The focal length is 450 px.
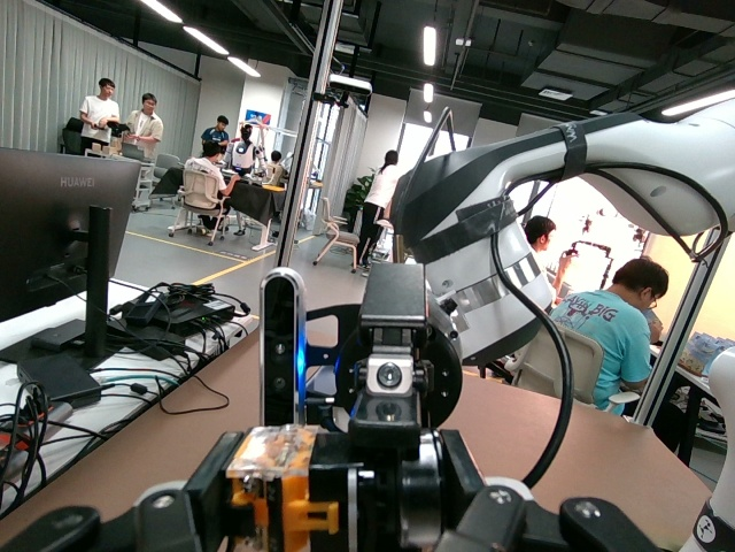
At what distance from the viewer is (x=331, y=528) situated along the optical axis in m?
0.12

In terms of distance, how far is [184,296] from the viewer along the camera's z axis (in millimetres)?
1310

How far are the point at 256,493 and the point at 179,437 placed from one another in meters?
0.79

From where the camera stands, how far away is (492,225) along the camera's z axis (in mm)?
385

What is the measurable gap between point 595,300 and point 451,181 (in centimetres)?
226.5

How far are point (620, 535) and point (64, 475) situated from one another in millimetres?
797

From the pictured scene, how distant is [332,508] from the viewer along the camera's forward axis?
123 millimetres

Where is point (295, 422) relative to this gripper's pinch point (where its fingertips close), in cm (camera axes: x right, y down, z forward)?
(-2.7, 0.8, 5.5)

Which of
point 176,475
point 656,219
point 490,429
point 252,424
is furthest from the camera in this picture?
point 490,429

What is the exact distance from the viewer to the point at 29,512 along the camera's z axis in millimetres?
587

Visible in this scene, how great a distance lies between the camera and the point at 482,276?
384 millimetres

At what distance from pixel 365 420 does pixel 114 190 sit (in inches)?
45.21

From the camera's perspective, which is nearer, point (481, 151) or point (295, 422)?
point (295, 422)

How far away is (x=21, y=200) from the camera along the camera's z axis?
0.78 m

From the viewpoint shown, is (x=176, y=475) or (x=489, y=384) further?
(x=489, y=384)

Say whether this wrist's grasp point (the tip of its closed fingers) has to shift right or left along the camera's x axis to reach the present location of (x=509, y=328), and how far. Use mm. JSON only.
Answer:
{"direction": "right", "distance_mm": 129}

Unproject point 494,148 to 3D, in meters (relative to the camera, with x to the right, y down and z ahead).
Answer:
(0.111, -0.119, 0.401)

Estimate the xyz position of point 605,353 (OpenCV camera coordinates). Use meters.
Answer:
(1.162, 0.359, 2.191)

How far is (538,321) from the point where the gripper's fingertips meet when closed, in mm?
275

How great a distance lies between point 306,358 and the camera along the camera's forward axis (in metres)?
0.27

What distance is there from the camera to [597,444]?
1.20m

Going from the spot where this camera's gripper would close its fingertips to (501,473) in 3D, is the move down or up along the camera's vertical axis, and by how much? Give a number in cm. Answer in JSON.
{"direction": "down", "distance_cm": 34.7}

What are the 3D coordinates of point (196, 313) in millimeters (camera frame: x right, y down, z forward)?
(-490, 91, 1248)

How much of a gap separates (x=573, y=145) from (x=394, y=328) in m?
0.34

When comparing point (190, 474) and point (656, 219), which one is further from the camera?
point (190, 474)

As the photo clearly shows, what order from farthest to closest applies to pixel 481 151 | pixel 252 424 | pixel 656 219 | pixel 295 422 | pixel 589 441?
pixel 589 441 > pixel 252 424 > pixel 656 219 > pixel 481 151 > pixel 295 422

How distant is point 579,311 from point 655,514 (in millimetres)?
1563
